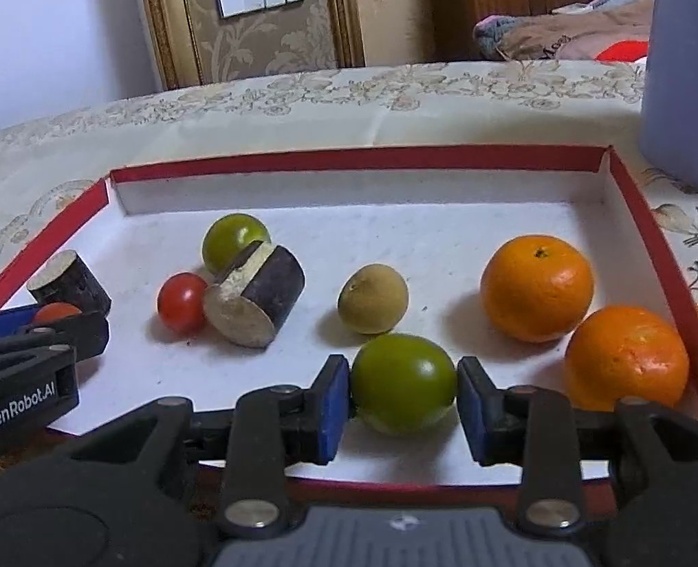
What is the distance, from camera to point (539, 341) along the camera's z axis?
0.185 meters

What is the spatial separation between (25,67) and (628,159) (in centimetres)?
97.7

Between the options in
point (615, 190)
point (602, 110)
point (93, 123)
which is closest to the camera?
point (615, 190)

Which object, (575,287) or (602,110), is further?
(602,110)

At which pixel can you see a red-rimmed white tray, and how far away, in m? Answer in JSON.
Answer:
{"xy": [362, 159], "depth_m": 0.281}

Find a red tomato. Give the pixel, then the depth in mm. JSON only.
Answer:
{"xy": [58, 313], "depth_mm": 193}

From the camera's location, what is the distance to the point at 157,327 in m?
0.239

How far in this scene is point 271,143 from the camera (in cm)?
39.5

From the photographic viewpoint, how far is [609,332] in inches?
5.90

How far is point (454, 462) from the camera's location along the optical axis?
15.9 centimetres

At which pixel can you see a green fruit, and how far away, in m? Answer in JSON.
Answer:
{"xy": [405, 381], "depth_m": 0.132}

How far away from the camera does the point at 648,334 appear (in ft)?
0.476

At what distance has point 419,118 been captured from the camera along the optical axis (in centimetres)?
39.9

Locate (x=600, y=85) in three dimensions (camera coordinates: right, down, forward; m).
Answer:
(0.240, -0.189, 0.423)

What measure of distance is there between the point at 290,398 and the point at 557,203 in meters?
0.216

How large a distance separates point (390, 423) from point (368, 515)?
0.078 metres

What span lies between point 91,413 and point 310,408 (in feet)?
0.485

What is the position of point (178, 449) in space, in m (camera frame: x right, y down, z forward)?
(-0.029, 0.028, 0.081)

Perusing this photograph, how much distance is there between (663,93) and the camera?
0.883 feet

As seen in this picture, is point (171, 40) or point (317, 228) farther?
point (171, 40)
